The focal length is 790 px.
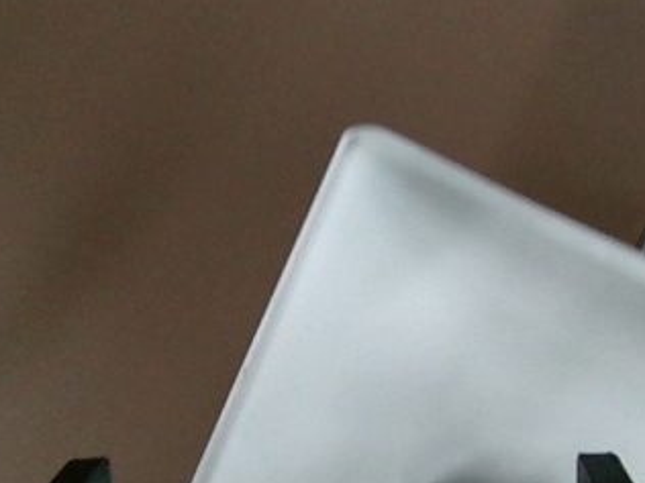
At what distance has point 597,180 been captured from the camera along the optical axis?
16.97 inches

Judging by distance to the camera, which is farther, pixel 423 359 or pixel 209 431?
pixel 209 431

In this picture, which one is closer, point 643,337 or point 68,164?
point 643,337

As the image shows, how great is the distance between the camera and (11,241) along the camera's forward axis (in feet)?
1.577

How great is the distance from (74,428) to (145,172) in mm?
165

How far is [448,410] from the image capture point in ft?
0.798

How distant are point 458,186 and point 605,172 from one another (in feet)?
0.783

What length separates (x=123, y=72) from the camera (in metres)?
0.451

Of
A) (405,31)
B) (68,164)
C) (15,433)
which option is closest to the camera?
(405,31)

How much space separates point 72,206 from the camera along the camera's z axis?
0.472m

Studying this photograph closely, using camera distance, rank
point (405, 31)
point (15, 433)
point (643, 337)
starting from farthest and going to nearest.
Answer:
1. point (15, 433)
2. point (405, 31)
3. point (643, 337)

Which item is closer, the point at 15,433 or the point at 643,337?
the point at 643,337

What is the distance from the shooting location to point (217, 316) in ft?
1.558

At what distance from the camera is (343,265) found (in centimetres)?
23.2

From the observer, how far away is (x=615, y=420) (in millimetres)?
233

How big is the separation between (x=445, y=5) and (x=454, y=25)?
1.2 centimetres

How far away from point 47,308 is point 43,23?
166 mm

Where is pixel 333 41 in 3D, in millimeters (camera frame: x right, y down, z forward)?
(6, -111, 434)

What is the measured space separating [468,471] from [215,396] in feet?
0.862

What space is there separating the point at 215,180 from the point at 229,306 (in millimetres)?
75

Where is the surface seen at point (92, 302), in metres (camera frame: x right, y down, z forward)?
(-0.134, 0.035, 0.483)

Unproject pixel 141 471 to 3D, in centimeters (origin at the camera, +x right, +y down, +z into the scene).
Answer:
(-10.8, 13.9, 50.2)

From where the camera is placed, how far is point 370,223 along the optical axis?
0.228 metres
